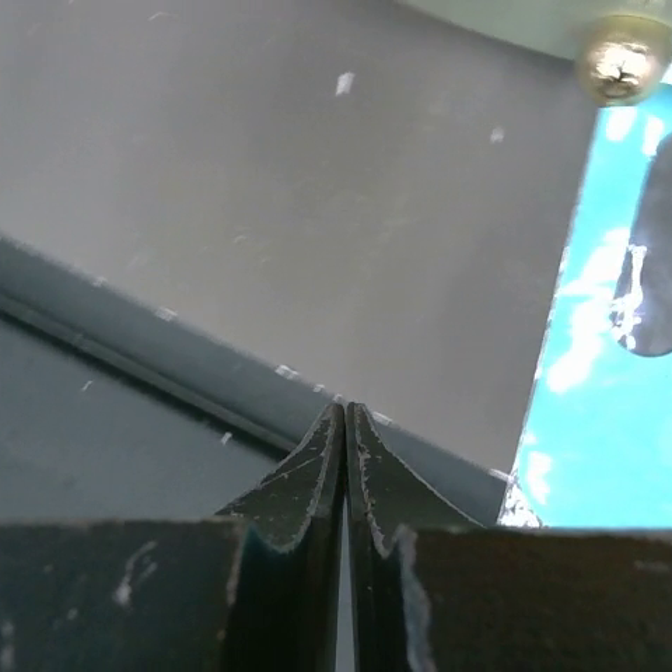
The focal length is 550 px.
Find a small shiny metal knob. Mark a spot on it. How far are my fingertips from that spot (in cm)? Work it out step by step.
Where the fingertips would meet: at (345, 415), depth ≈ 14.9 cm
Small shiny metal knob: at (626, 56), depth ≈ 13.3 cm
Forward = object depth - fingertip depth = 13.3 - 14.9 = -1.6 cm
Right of the fingertips ≈ 6.9 cm
Down from the fingertips ≈ -9.0 cm
Distance = √(forward² + right² + down²) = √((-1.6)² + 6.9² + (-9.0)²) = 11.5 cm
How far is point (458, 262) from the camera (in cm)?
21.6
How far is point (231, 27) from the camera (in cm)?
21.5
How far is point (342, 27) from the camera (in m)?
0.207
